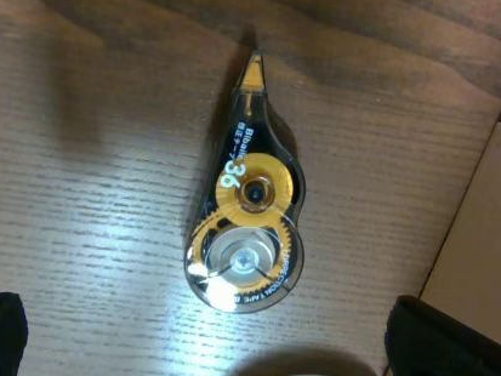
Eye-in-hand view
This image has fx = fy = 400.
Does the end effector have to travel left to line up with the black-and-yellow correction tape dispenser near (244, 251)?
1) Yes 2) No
2) No
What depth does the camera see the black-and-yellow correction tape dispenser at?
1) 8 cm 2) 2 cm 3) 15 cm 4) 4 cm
3) 15 cm
